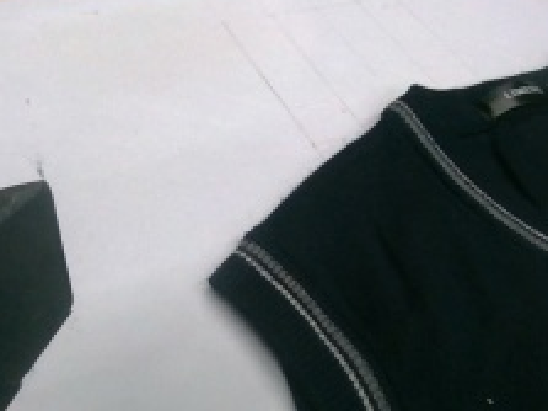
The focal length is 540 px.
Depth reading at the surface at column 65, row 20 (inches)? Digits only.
11.3
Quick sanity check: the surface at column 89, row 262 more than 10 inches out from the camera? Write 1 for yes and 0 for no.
0
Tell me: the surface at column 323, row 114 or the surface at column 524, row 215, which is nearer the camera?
surface at column 524, row 215
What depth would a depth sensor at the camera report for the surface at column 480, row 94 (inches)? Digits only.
11.1
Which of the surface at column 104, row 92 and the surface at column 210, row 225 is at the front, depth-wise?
surface at column 210, row 225
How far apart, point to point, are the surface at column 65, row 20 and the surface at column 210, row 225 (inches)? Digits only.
5.9
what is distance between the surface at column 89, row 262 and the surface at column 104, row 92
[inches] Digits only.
3.7
